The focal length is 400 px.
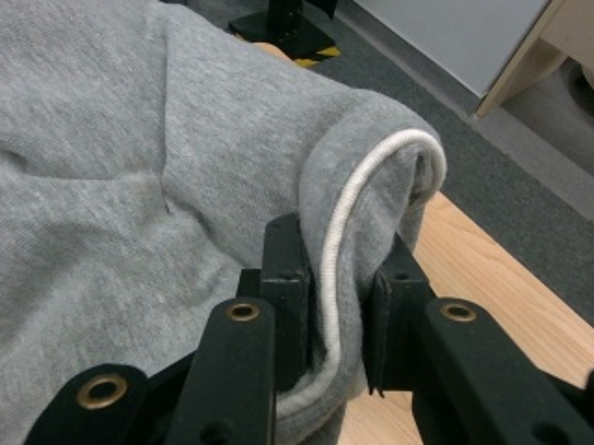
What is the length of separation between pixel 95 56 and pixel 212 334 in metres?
0.087

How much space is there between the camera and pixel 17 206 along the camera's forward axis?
0.089 metres

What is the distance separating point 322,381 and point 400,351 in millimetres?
16

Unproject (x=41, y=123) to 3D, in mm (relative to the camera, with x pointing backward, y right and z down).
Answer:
(-93, -60, -23)

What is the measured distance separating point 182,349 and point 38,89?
71 mm

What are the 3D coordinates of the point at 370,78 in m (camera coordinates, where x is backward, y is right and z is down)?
(-1.492, 0.271, -0.532)

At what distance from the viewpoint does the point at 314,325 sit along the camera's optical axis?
80 mm

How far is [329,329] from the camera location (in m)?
0.077

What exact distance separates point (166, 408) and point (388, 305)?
0.041 metres

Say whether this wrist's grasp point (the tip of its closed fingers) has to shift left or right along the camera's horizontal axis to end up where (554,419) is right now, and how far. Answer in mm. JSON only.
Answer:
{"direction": "right", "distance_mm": 23}

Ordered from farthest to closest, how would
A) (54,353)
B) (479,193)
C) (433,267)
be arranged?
(479,193)
(433,267)
(54,353)

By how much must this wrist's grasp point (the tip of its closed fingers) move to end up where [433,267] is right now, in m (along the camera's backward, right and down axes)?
(-0.260, 0.118, 0.035)

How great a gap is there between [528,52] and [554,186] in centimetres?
43.8

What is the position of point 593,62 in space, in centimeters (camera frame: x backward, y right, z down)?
(-115.8, 84.7, -46.0)

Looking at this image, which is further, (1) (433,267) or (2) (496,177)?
(2) (496,177)

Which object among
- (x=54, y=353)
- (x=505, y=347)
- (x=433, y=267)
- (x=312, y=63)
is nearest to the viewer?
(x=505, y=347)

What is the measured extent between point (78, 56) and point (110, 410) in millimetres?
93

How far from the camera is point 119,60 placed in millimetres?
110

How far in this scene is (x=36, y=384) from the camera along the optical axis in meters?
0.089

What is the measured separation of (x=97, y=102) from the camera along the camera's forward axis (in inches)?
3.95

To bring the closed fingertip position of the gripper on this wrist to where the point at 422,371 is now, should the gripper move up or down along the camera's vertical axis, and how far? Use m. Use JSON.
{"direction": "down", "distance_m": 0.020}

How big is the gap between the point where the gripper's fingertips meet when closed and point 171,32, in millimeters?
80

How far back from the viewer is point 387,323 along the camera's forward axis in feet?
0.246

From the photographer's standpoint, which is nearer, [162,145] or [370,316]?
[370,316]

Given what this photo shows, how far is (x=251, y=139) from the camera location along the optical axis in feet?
0.312

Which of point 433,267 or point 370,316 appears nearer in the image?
point 370,316

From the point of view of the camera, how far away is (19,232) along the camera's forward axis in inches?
3.46
